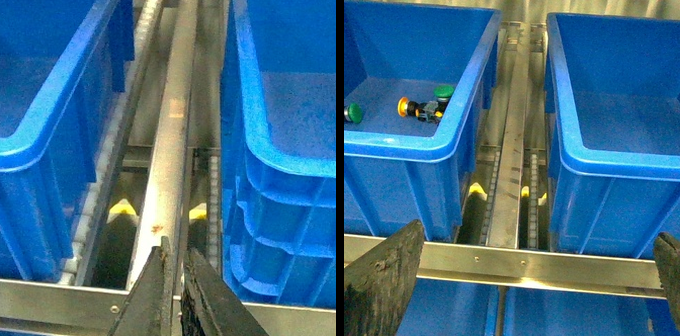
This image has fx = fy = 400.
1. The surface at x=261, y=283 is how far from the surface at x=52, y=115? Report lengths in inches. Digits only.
7.9
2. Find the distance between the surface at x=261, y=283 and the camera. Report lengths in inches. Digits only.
12.3
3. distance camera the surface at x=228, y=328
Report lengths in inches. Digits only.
2.9
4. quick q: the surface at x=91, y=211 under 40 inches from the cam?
yes
